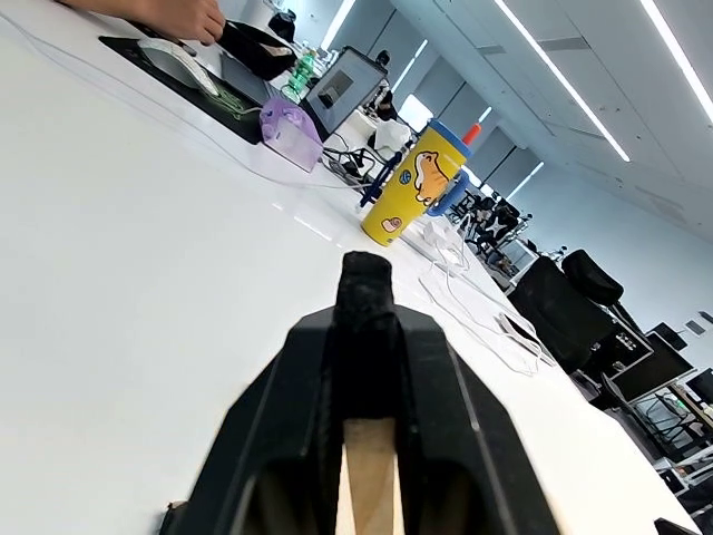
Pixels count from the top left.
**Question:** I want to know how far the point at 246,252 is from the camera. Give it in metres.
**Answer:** Somewhere near 0.307 m.

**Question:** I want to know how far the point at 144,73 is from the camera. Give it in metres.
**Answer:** Somewhere near 0.477 m.

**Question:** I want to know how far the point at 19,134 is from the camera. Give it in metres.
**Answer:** Somewhere near 0.232 m.

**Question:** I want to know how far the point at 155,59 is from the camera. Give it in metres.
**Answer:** Somewhere near 0.518 m.

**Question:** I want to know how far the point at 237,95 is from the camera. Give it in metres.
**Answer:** Somewhere near 0.706 m.

